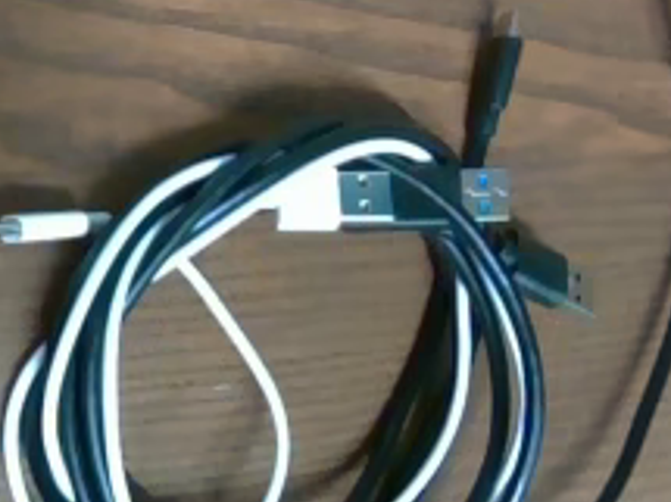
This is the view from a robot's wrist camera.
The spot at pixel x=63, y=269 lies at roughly 220 mm from the camera.
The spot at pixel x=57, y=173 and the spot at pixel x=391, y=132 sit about 76 mm from each other.
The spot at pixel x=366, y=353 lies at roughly 262 mm from the camera.
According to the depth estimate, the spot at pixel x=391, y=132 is 242 mm from the camera.
